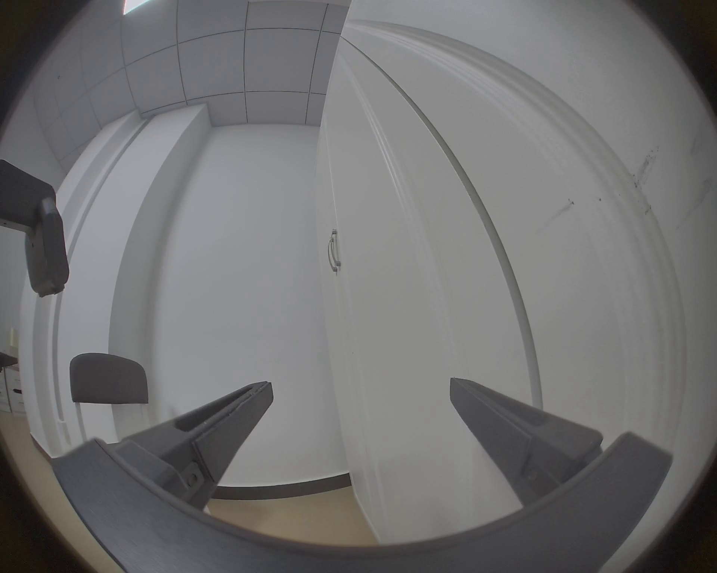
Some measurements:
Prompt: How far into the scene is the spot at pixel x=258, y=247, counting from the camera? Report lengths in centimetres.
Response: Maybe 107.6 cm.

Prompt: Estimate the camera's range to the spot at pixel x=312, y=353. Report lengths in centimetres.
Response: 97.2 cm from the camera.

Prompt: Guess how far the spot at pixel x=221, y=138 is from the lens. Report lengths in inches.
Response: 50.9 in.

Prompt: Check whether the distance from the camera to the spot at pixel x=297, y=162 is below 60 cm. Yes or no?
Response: no

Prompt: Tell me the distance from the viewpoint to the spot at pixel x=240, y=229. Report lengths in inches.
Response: I'd estimate 42.5 in.

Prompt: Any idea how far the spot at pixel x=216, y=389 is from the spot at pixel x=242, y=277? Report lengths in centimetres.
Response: About 62.0 cm.

